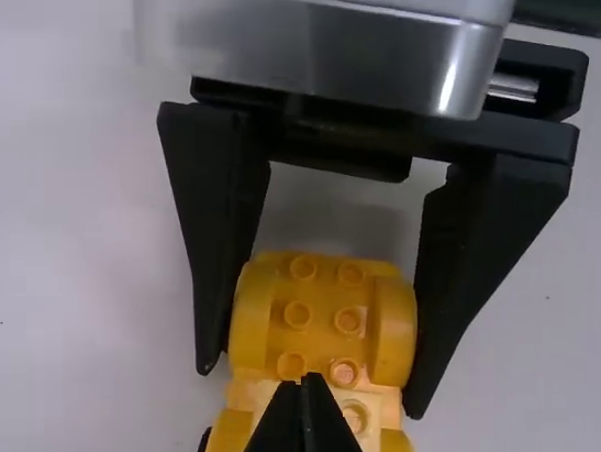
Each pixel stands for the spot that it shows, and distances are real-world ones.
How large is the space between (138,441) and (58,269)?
71 mm

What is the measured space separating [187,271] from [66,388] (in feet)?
0.18

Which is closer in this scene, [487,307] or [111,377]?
[111,377]

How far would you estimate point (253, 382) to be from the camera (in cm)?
11.4

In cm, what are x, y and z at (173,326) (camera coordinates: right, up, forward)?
(-4.6, -3.6, 15.3)

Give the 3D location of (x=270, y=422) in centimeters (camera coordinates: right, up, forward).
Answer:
(-0.5, -3.2, 6.9)

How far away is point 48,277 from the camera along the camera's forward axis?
0.518 feet

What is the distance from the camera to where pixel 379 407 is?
112 mm

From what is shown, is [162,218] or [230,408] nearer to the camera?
[230,408]

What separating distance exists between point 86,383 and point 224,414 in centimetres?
6.1

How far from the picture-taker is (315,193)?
0.19 m

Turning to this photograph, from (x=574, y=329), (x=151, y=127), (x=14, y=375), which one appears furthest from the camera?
(x=151, y=127)

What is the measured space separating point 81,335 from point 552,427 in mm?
168

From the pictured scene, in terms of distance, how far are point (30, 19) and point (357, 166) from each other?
200 millimetres

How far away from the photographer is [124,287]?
0.521ft

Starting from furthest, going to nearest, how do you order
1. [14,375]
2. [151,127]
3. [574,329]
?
[151,127]
[574,329]
[14,375]

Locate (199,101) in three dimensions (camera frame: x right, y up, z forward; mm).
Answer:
(-26, 32, 111)

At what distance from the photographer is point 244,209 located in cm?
12.4

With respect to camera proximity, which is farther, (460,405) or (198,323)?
(460,405)

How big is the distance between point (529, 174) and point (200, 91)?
8.2cm

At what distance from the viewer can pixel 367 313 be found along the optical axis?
121 millimetres

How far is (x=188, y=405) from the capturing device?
0.459 feet

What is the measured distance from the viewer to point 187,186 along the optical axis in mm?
110
